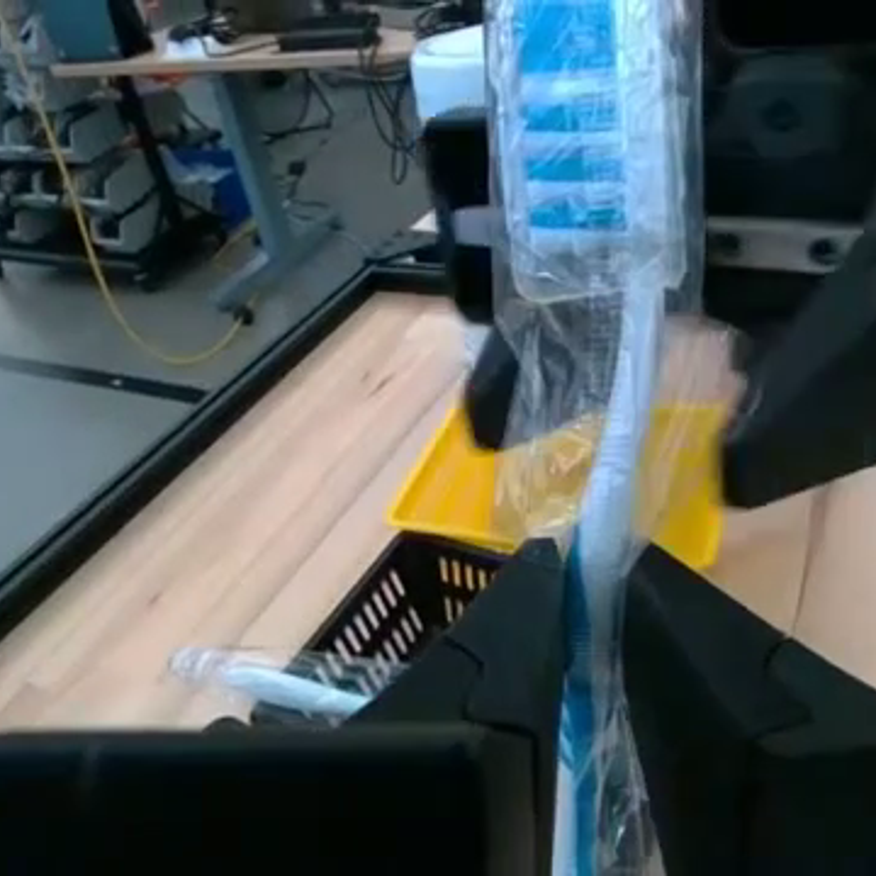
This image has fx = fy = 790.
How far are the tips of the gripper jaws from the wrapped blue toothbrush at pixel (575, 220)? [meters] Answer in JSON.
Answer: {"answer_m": 0.05}
